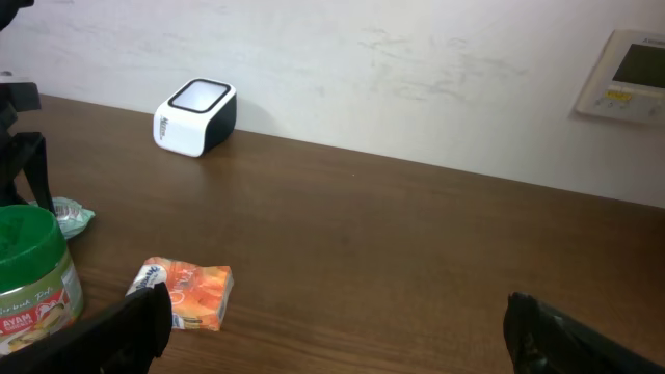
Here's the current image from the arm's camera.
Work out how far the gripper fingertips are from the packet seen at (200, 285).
About 0.215 m.
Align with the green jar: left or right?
Left.
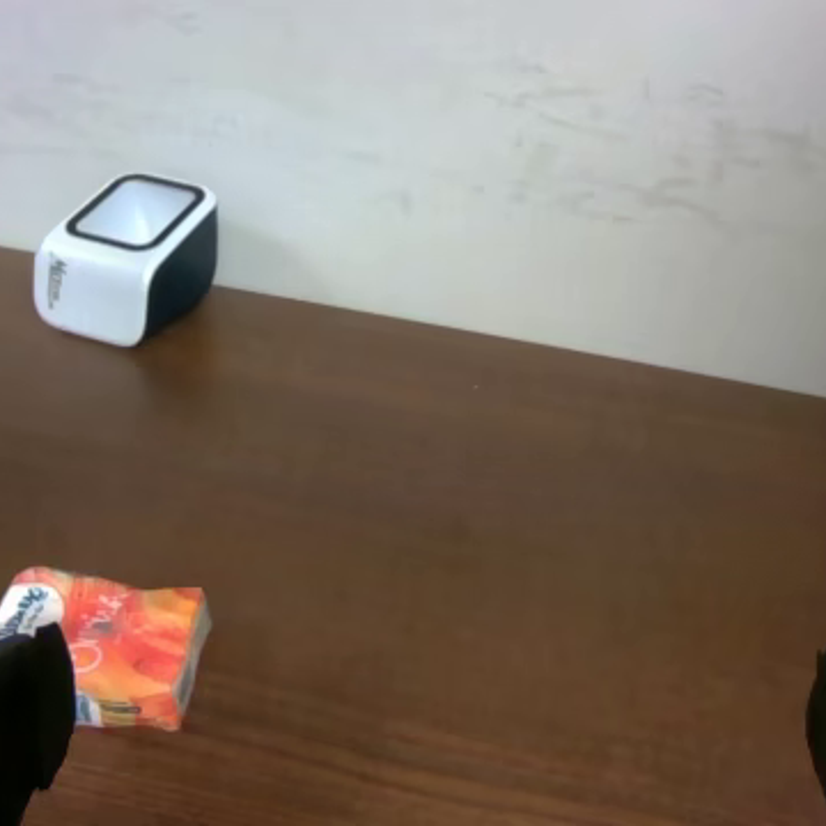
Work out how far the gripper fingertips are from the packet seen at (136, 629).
About 0.215 m.
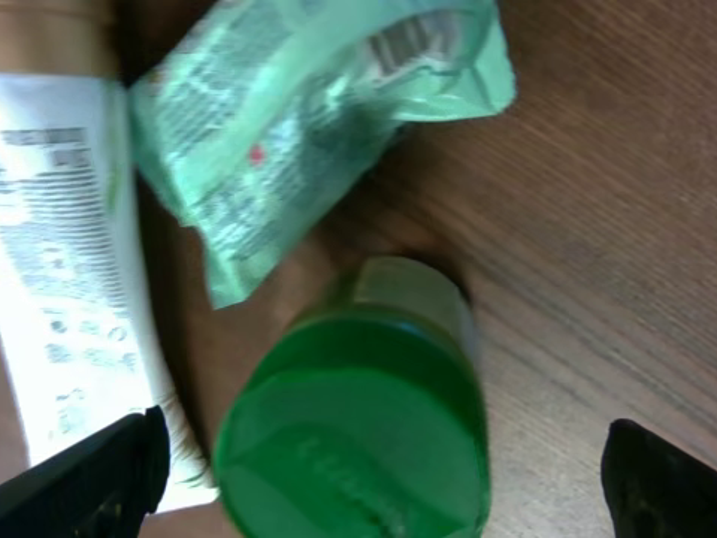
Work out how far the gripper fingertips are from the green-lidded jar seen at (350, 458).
About 0.013 m.
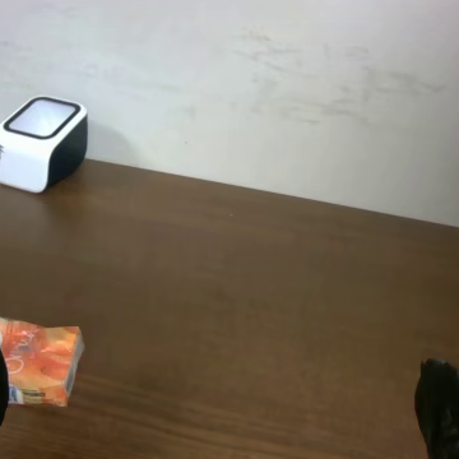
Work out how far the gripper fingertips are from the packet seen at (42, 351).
About 0.214 m.
